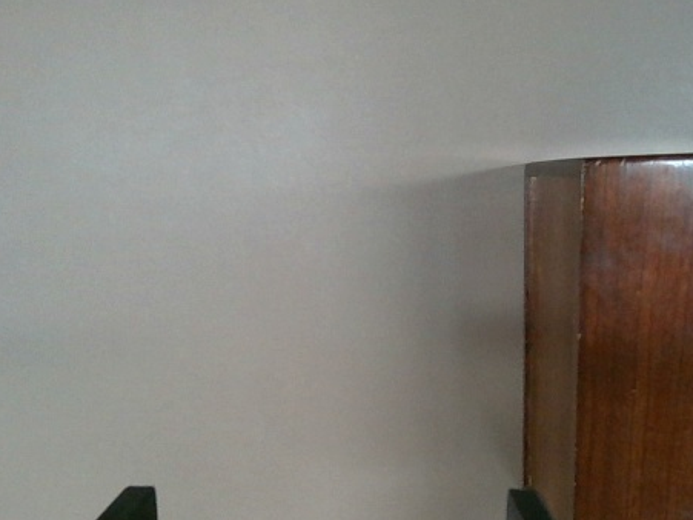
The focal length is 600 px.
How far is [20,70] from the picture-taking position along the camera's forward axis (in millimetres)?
621

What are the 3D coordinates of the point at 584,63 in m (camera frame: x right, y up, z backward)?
(0.221, 0.182, -0.554)

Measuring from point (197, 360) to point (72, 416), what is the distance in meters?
0.163

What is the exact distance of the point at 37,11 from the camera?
611 millimetres

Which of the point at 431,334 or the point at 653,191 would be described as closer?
the point at 653,191

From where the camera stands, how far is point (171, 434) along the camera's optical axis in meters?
0.656

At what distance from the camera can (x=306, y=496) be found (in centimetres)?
64.8

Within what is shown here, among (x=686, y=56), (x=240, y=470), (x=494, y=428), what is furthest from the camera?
(x=240, y=470)

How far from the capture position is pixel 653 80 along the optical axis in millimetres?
548

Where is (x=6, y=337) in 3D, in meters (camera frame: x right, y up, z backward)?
(-0.375, -0.086, -0.664)

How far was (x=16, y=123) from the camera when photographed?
62.9 cm

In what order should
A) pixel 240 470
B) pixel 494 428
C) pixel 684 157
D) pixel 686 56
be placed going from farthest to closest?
pixel 240 470, pixel 494 428, pixel 686 56, pixel 684 157

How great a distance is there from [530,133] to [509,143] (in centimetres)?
2.2

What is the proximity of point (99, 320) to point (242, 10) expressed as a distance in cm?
35.3

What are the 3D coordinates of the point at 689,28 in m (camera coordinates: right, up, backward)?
(0.312, 0.210, -0.539)

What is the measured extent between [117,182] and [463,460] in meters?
0.464

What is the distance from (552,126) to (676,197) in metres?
0.222

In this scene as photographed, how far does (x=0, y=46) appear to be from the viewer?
62.0 centimetres

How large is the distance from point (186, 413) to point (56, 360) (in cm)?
15.6

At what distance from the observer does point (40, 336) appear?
659mm

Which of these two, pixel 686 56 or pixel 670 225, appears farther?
pixel 686 56

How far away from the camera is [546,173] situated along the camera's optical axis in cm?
47.9
